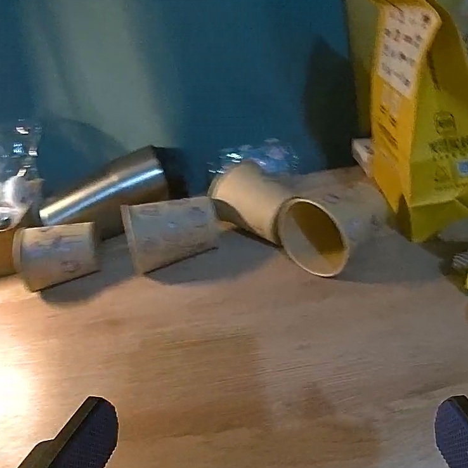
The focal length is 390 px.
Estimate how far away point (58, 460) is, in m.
0.075
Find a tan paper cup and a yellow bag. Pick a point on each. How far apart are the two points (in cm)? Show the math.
Tan paper cup: at (170, 232), depth ≈ 35.2 cm
Yellow bag: at (427, 108), depth ≈ 28.7 cm
Difference across the image ≈ 24.7 cm
Depth difference = 35.2 - 28.7 = 6.5 cm
Straight-line distance = sqrt(difference across the image^2 + depth difference^2) = sqrt(24.7^2 + 6.5^2) = 25.5 cm
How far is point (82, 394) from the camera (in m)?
0.268
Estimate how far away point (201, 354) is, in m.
0.291
